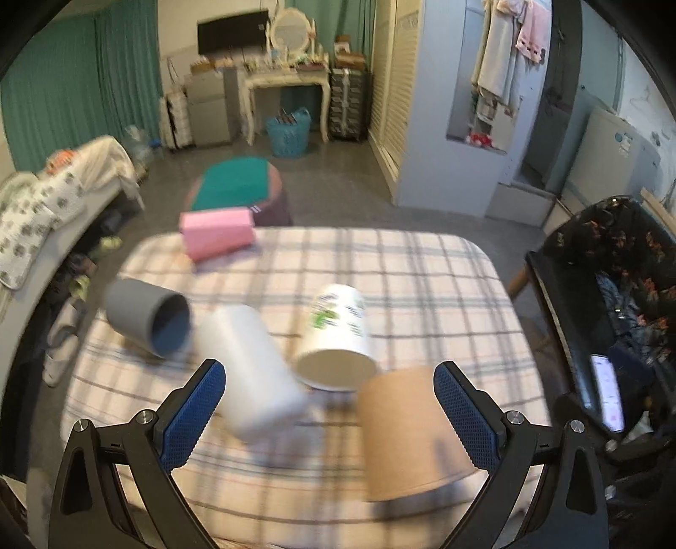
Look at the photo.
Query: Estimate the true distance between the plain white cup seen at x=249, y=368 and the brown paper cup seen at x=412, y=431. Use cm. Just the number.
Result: 12.0
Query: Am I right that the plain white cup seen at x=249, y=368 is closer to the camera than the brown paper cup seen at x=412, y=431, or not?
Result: No
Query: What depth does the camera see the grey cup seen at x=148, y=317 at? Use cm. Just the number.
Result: 20.0
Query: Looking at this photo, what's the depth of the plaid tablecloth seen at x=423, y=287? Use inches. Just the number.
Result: 12.5
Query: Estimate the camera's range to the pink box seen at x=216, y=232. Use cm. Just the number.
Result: 31.6
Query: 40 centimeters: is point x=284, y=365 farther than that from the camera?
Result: No
